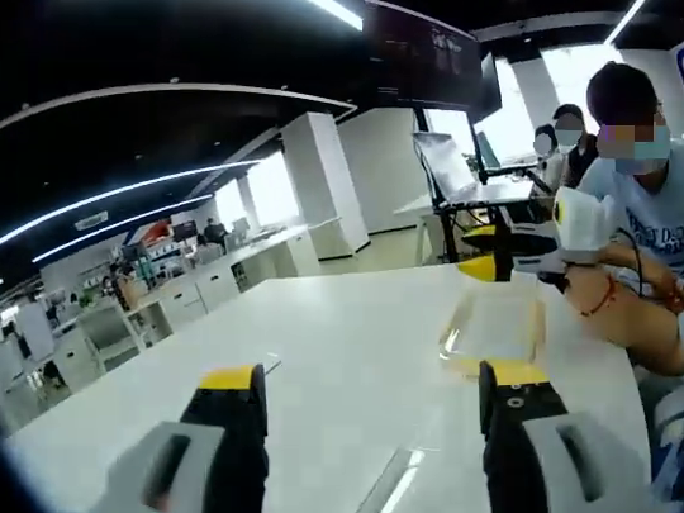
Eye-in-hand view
Guess how far pixel <255, 128> is from the lens. 13.8 ft
How far is pixel <255, 128> away from pixel <355, 103>? 6.1 ft
whats closer to the camera pixel <355, 103> or pixel <457, 360> pixel <457, 360>
i need the depth for pixel <343, 375> 1.6 ft
